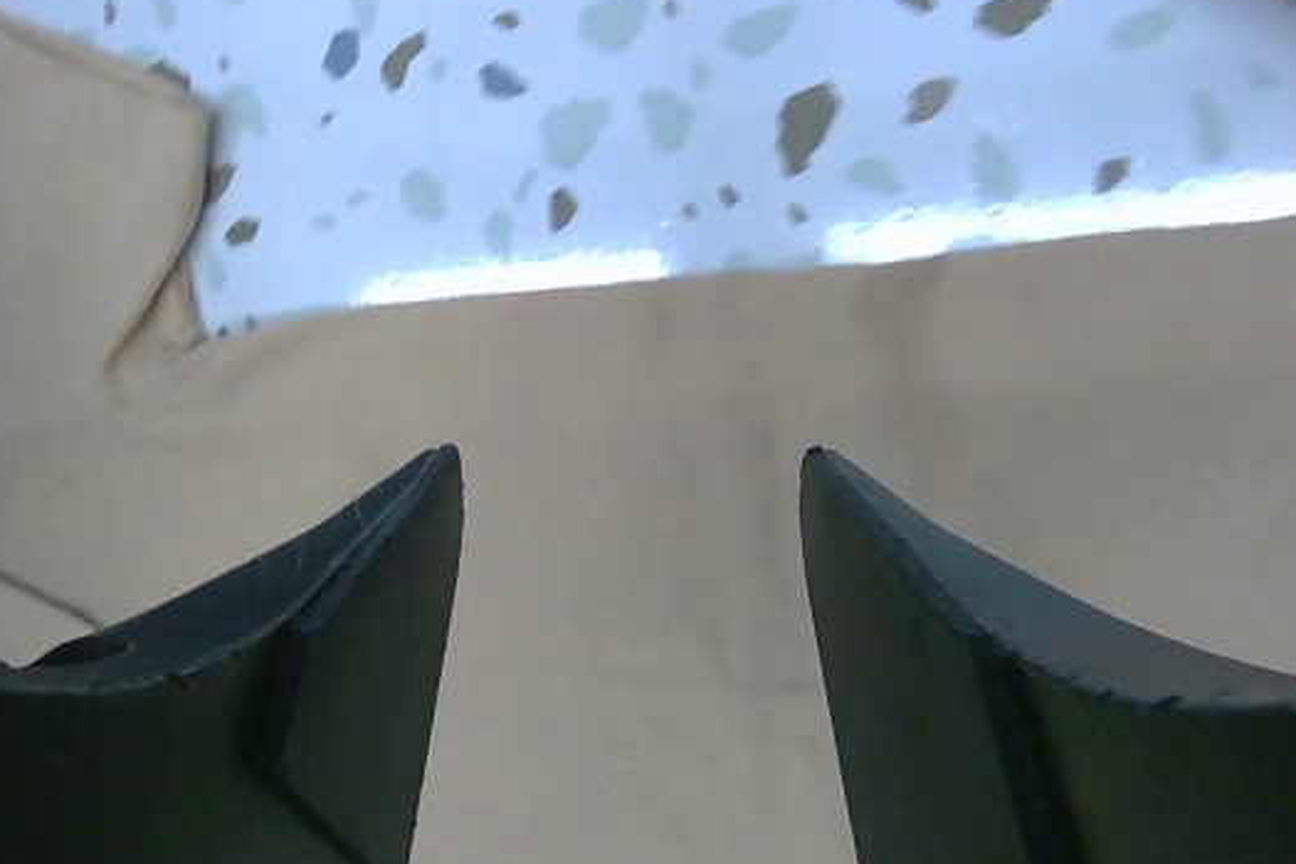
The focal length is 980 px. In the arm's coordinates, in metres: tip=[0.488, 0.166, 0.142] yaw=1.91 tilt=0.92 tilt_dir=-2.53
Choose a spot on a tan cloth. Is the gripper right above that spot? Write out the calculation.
Tan cloth: pixel (1156, 415)
Going straight down, the gripper lands at: (784, 418)
Error right in the image ≈ 0.092 m
Error up in the image ≈ 0.003 m
Image right, in the arm's axes = (cos(yaw), sin(yaw)) = (cos(1.91), sin(1.91)) = (-0.333, 0.943)
Image up, in the arm's axes = (-sin(yaw), cos(yaw)) = (-0.943, -0.333)
Move = error right * image right + error up * image up = 0.092 * (-0.333, 0.943) + 0.003 * (-0.943, -0.333) = (-0.033, 0.086) m
Target = tip + move = (0.488, 0.166) + (-0.033, 0.086) = (0.455, 0.252) m
Distance to move = sqrt((-0.033)^2 + 0.086^2) = 0.092 m
Lined up (within 0.02 m)? 0.092 >= 0.02, so no
